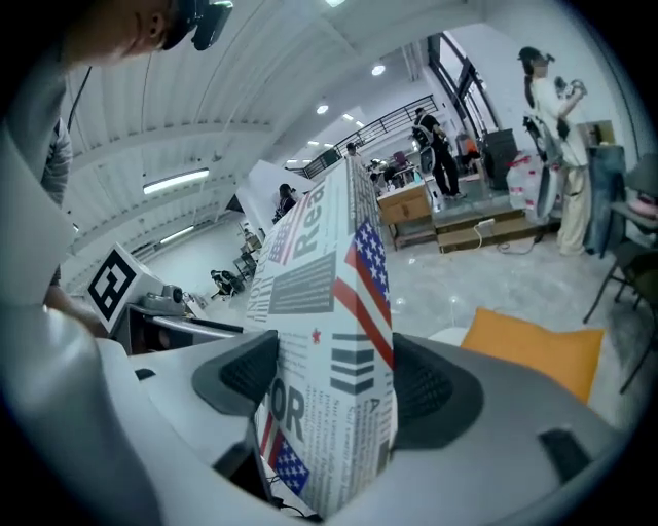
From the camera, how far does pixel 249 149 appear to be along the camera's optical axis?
2.73 meters

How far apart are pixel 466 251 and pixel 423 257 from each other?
0.47 m

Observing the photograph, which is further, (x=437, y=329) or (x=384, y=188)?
(x=384, y=188)

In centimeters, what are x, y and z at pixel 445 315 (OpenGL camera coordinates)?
(76.5, -37.9, -84.3)

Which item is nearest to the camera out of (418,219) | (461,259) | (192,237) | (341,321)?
(341,321)

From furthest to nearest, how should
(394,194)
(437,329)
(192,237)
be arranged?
1. (192,237)
2. (394,194)
3. (437,329)

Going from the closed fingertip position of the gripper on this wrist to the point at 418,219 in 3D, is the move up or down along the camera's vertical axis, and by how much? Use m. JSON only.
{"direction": "up", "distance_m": 0.622}

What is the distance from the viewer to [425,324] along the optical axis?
0.88 metres

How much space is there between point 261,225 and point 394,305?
3.62 meters

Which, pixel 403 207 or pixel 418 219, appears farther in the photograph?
pixel 418 219

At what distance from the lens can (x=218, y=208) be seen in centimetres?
424.9

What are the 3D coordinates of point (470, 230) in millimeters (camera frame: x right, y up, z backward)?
(1595, 315, -1379)

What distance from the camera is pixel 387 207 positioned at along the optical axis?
6.071 feet

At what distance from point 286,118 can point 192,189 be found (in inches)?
100.44

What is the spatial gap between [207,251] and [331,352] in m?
6.04

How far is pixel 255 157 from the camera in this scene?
2.85 meters

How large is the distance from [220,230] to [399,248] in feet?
18.26

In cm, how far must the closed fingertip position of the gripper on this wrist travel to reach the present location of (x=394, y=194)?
199.0

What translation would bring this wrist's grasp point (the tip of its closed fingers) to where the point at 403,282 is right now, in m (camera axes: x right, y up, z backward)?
(0.718, -0.173, -1.284)

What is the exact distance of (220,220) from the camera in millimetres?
4773

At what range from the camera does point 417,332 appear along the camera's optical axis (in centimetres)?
85.2

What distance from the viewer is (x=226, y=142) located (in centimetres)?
208.1

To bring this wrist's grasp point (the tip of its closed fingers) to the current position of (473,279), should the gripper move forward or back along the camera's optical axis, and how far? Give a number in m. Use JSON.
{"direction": "forward", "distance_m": 0.844}

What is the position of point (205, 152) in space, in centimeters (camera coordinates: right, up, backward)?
(-220.3, 188.2, -197.8)

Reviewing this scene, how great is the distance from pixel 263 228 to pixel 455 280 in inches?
155.04

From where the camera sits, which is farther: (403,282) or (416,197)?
(416,197)

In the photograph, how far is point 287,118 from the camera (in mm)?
2127
